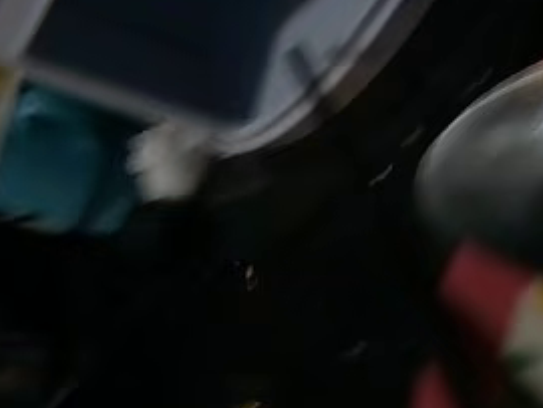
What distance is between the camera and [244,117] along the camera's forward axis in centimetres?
32.2

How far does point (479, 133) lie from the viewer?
0.14 m

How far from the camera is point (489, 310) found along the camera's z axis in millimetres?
164

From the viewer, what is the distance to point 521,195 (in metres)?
0.13

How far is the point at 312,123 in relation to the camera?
0.28 metres

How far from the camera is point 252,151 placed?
31.7cm

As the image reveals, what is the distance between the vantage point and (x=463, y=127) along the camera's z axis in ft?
0.48

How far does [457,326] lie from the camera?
0.569 feet
